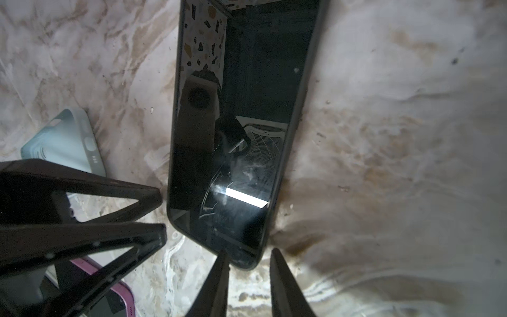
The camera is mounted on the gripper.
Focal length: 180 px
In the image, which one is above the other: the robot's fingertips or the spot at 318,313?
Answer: The robot's fingertips.
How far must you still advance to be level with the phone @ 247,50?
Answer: 1.7 inches forward.
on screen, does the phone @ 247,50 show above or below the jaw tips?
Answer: Above.
